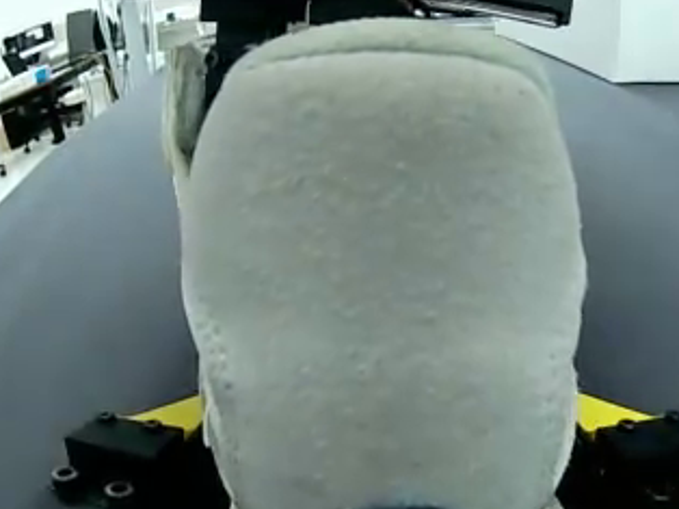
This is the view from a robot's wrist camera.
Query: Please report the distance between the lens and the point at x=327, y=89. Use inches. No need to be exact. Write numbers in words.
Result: Two inches.
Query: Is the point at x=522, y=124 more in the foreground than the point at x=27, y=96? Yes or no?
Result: Yes.
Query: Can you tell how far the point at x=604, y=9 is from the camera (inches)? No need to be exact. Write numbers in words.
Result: Sixteen inches.
